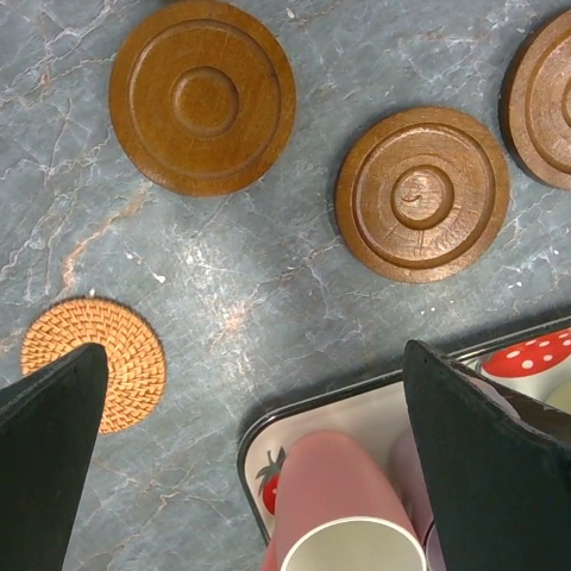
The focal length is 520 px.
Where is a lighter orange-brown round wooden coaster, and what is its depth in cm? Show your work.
Position in the image: (204, 88)
Edge pixels: (110, 98), (295, 98)
Apparent size = 295 − 110 = 185 px
Actual size ≈ 10.8 cm
Distance from the camera = focal length × actual size / apparent size = 520 × 10.8 / 185 = 30.4 cm
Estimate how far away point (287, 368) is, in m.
0.360
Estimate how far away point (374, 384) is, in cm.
35.1
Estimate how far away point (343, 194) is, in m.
0.317
